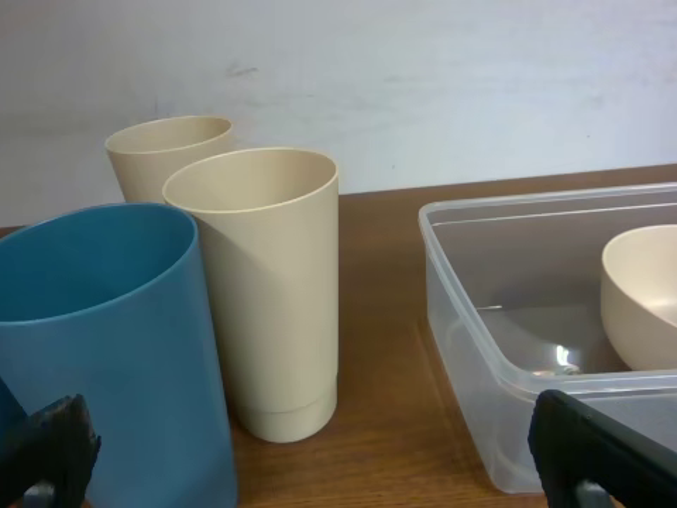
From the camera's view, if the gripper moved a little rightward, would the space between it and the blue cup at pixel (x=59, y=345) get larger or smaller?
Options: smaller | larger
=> larger
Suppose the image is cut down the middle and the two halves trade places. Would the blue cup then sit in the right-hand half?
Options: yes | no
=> yes
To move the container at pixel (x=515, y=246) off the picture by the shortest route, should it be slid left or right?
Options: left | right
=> right
